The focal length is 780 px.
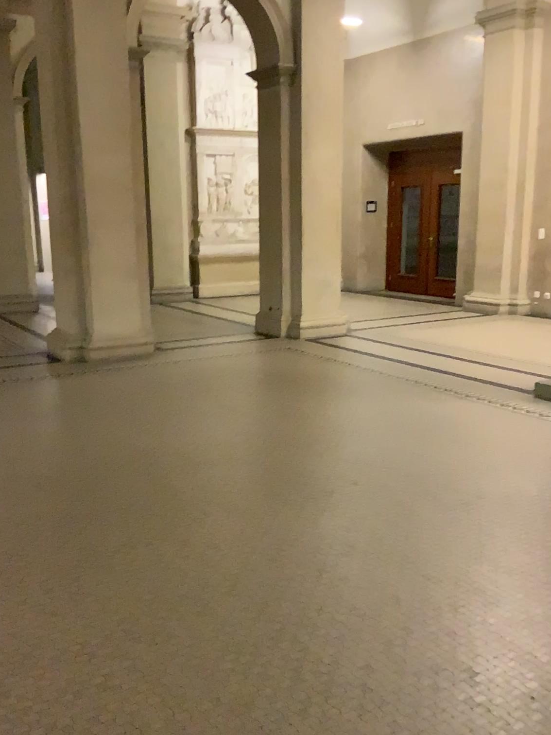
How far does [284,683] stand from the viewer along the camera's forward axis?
8.19 ft

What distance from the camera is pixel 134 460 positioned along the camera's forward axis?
4700 mm

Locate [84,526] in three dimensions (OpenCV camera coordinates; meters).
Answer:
(-0.93, 0.77, 3.75)

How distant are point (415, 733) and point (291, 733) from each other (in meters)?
0.36

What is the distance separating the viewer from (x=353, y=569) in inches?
129

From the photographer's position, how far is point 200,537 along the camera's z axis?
360 cm

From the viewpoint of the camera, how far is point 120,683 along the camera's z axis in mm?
2506

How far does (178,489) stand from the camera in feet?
13.8

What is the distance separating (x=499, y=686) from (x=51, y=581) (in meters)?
1.81

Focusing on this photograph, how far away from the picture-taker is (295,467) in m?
4.55

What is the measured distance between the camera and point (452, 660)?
2.60m

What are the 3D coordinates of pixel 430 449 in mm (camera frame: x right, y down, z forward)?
(974, 520, 4867)

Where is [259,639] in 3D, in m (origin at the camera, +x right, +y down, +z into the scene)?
(-0.06, 0.97, 2.75)

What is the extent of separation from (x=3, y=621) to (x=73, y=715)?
0.69 metres

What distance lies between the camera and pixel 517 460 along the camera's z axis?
183 inches
